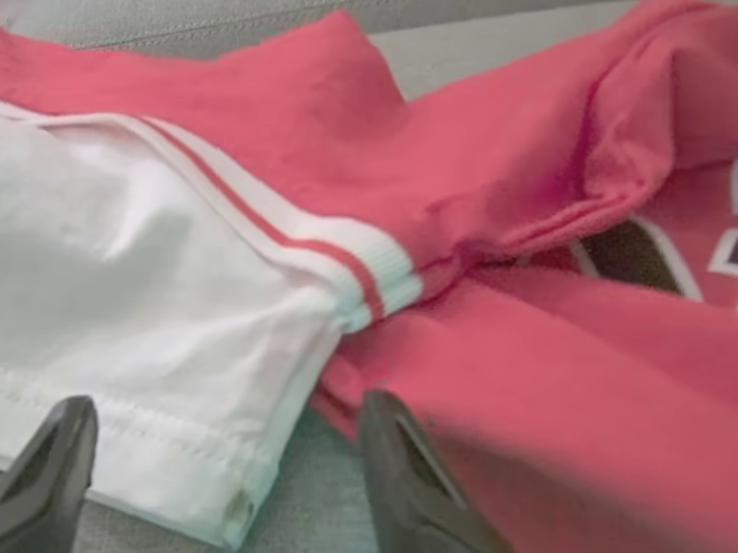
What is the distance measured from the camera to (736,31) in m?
0.170

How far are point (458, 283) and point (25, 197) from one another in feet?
0.299

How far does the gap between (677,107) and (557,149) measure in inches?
0.98

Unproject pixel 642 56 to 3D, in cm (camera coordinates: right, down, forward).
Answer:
(5.5, -4.5, 15.7)

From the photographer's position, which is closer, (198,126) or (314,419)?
(314,419)

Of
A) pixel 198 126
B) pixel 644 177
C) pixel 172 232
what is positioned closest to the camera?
pixel 172 232

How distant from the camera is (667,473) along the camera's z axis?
10.2 centimetres

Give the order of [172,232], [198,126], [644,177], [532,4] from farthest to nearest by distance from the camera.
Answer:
1. [532,4]
2. [198,126]
3. [644,177]
4. [172,232]

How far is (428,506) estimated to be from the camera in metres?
0.084

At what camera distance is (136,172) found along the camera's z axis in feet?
0.458

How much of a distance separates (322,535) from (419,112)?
130mm

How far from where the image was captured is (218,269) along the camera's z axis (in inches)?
5.00

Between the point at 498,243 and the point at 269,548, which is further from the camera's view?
the point at 498,243

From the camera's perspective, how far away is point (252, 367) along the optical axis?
116 millimetres

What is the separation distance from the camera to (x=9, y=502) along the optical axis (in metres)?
0.075

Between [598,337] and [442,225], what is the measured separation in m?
0.036

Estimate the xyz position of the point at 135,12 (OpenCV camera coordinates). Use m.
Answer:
(-0.183, -0.209, 0.512)

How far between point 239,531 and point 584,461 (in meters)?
0.056

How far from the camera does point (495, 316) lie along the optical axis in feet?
0.434

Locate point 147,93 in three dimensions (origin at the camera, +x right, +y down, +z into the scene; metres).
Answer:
(-0.064, -0.054, 0.189)

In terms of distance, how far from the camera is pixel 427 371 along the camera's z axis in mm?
124

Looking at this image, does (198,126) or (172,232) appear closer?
(172,232)
